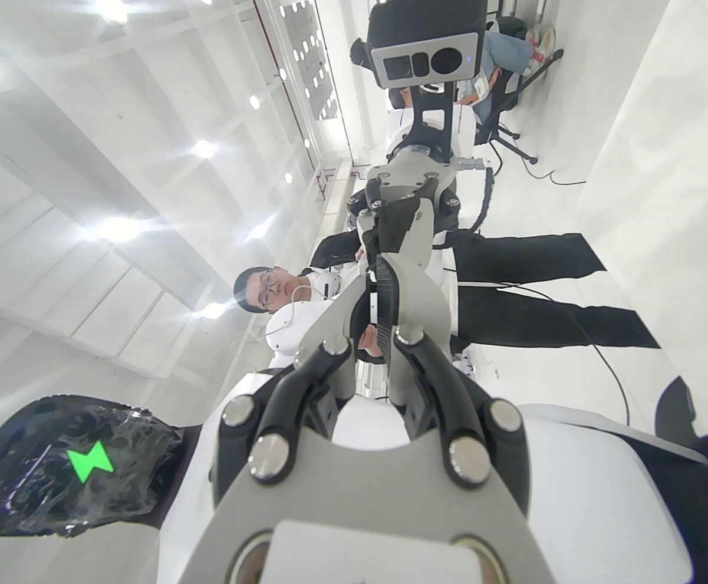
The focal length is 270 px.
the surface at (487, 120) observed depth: 1.82 m.
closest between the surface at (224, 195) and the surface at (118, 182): The surface at (118, 182).
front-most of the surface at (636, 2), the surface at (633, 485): The surface at (633, 485).
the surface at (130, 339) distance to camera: 3.37 m.
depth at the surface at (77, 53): 2.76 m.
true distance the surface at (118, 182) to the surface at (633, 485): 4.53 m.
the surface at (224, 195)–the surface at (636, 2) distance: 4.81 m.
